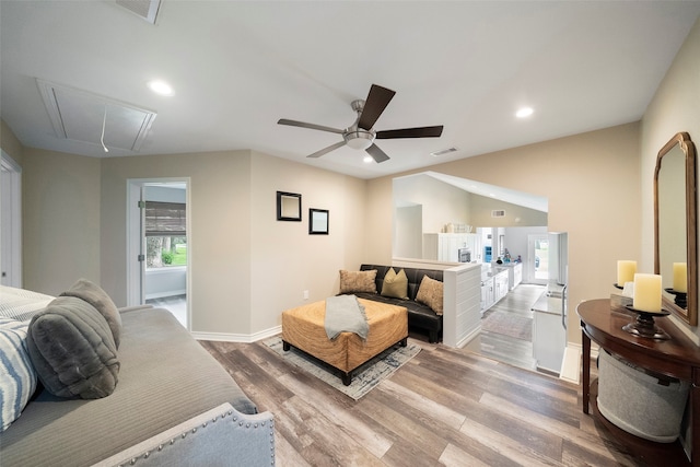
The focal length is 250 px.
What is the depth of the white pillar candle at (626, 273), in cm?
193.2
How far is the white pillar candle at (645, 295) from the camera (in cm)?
134.8
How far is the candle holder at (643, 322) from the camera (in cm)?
138.9
